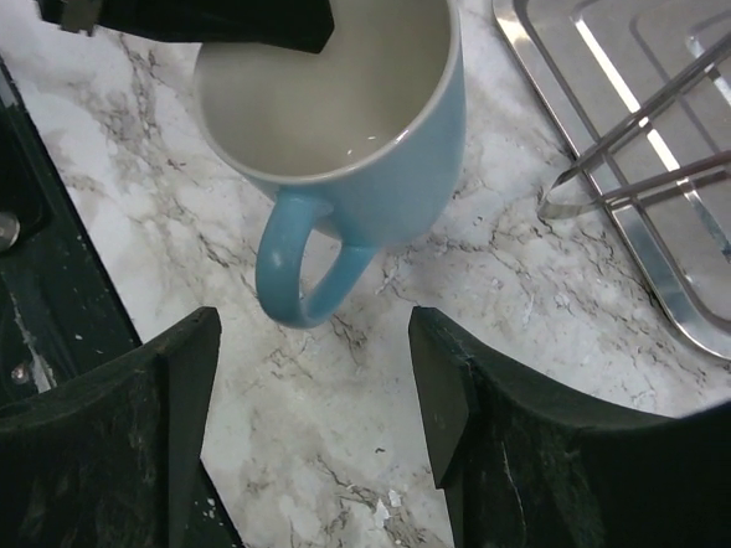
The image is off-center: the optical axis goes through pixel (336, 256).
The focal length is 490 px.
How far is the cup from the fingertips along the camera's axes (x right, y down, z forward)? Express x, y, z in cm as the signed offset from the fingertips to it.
1.2, -6.7, 4.6

